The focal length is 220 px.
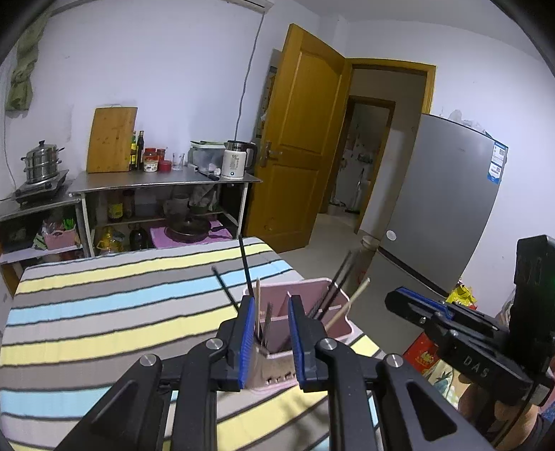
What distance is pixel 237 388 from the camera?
0.063 m

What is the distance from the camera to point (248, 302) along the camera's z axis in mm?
109

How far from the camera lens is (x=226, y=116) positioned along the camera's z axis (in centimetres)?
154.3

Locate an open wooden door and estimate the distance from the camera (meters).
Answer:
[301, 138], 1.639 meters

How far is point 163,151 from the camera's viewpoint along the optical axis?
1.340 meters

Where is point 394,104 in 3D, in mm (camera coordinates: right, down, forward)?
(1566, -1664, 2323)

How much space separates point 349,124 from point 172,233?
10.306 ft

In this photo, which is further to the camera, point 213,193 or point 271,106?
point 213,193

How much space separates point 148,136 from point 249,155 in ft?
2.419

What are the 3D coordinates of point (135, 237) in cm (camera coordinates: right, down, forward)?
(-102.4, 6.3, 134.1)

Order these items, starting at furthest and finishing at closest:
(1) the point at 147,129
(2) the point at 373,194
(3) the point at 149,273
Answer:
(2) the point at 373,194
(1) the point at 147,129
(3) the point at 149,273

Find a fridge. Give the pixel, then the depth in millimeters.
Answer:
[444,195], 798 millimeters

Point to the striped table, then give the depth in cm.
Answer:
(98,317), 28.2 cm

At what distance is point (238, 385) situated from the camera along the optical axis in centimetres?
6.3

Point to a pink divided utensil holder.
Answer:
(339, 299)

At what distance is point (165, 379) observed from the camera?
5.6 centimetres

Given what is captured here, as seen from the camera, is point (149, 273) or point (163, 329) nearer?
point (163, 329)

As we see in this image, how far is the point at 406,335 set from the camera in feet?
3.169

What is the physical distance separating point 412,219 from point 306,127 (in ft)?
3.604

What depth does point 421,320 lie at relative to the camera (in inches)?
4.97

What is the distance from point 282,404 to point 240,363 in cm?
27.4
